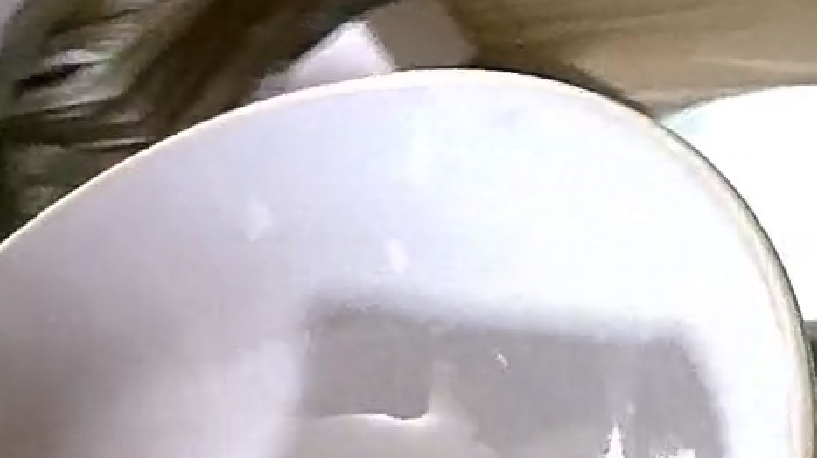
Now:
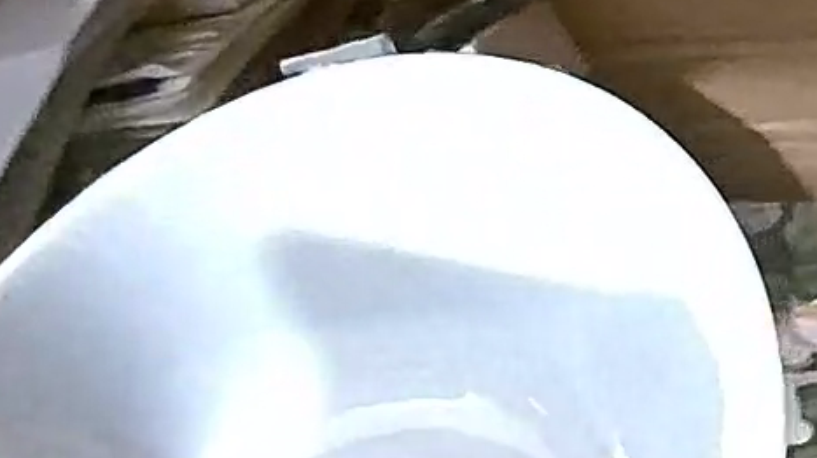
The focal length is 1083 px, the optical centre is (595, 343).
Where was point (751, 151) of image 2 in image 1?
hidden
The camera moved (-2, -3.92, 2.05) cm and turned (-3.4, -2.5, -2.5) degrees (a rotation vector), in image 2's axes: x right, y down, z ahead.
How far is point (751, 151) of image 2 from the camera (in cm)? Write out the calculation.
Match in image 1: hidden, so can't triangulate
Depth by eye ≈ 38.8 cm
